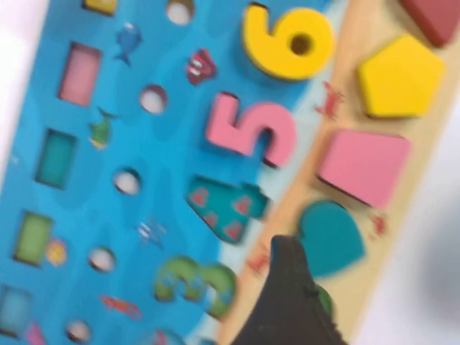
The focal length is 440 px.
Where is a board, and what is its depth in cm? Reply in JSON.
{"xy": [108, 180], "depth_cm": 19.1}
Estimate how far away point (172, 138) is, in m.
0.188
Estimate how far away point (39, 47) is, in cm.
18.2
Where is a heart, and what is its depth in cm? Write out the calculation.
Pixel: (330, 236)
Opposite edges: (317, 201), (341, 268)
Apparent size = sqrt((341 - 317)**2 + (268 - 201)**2) = 71 px
Actual size ~ 3.2 cm
Depth = focal length * actual size / apparent size = 440 * 3.2 / 71 = 19.8 cm
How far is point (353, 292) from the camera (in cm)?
20.3
